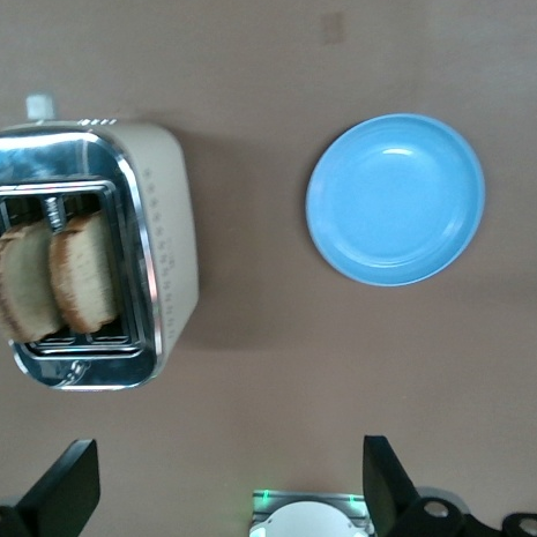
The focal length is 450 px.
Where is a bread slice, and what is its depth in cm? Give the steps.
Location: (13, 262)
Edges: (11, 228), (27, 341)
Span in the image = sqrt((27 - 11)^2 + (341 - 228)^2) = 114 px
Physical span: about 9.7 cm
Depth = focal length * physical span / span in the image = 450 * 9.7 / 114 = 38.3 cm
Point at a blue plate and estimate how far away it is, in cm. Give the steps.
Location: (395, 192)
Edges: (307, 200), (483, 200)
Span in the image = 483 - 307 = 176 px
Physical span: about 19.9 cm
Depth = focal length * physical span / span in the image = 450 * 19.9 / 176 = 50.9 cm
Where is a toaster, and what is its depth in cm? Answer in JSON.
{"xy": [54, 172], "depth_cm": 36.5}
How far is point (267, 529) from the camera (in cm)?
68.3
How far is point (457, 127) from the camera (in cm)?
50.2
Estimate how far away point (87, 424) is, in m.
0.677
